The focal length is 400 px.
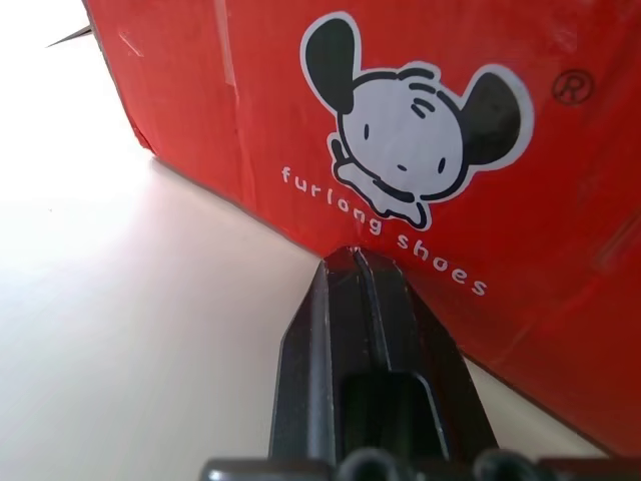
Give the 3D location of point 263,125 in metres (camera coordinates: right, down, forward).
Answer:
(-0.013, -0.026, 0.088)

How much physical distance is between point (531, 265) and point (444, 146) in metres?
0.03

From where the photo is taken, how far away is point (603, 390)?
0.08 metres

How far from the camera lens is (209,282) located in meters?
0.11

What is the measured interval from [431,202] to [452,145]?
0.041 feet

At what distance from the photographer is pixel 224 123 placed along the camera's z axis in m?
0.10

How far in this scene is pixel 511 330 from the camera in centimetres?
8.0

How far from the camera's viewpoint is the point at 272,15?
6.9 cm

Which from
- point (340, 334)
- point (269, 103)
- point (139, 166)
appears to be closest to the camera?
point (340, 334)

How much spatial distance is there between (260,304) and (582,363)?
2.84 inches

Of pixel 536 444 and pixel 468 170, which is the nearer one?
pixel 468 170

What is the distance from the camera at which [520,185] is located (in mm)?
63

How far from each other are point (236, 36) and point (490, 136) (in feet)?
0.17

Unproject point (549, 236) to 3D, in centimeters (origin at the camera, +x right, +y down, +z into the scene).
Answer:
(3.7, -0.1, 6.4)

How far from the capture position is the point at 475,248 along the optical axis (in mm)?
74

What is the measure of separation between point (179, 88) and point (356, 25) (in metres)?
0.06

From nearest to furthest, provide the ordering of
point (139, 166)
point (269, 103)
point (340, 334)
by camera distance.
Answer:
1. point (340, 334)
2. point (269, 103)
3. point (139, 166)

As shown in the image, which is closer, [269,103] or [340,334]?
[340,334]

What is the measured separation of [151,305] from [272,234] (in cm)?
3.9

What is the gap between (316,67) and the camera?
0.234 ft

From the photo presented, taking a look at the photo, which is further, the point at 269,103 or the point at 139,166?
the point at 139,166

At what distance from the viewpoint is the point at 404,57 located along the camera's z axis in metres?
0.06

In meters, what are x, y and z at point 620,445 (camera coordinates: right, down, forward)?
(0.063, 0.043, 0.082)
